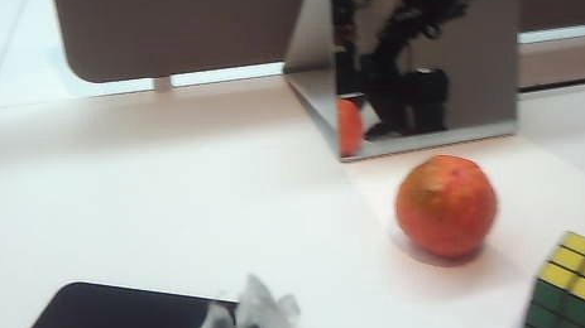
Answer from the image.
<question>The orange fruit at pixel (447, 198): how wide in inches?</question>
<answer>Around 2.8 in across.</answer>
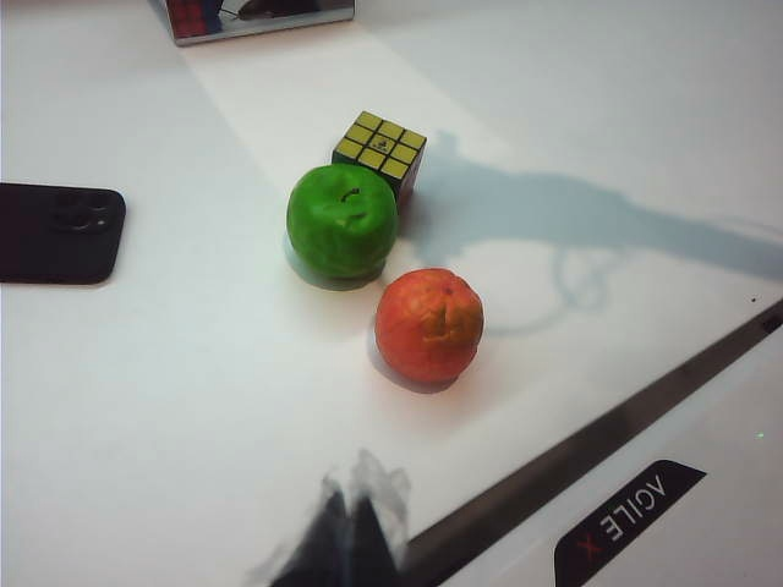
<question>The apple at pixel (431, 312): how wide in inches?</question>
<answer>Around 2.7 in across.</answer>
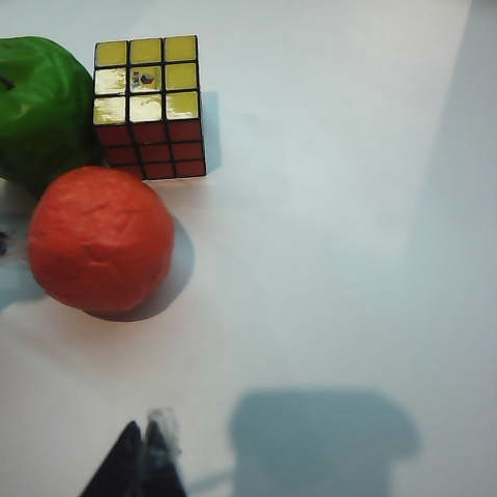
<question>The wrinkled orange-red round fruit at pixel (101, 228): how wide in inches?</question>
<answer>Around 2.6 in across.</answer>
